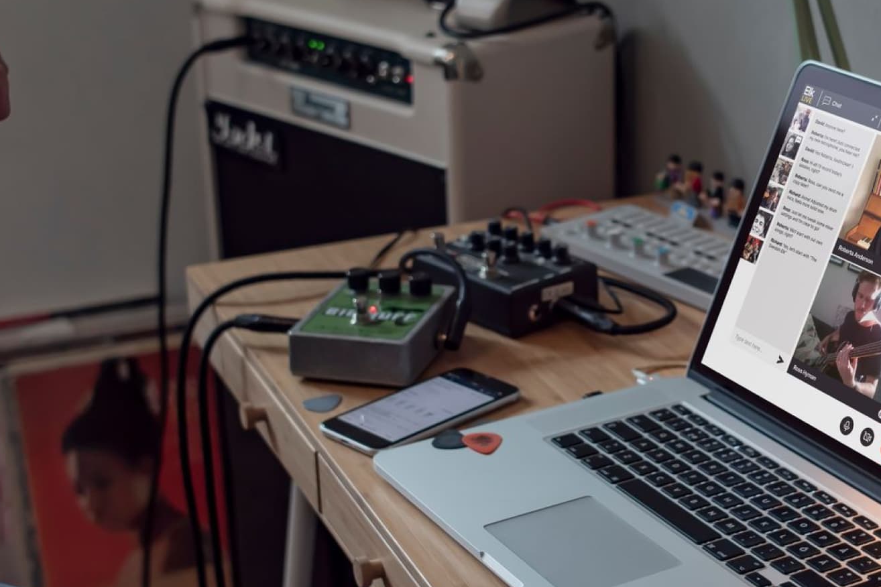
I want the one farther from the camera, the black cable seen at (161, 326) or the silver laptop seen at (833, 408). -> black cable
The guitar amplifier seen at (389, 113) vs the laptop keyboard seen at (747, 508), which is nearer the lens? -> laptop keyboard
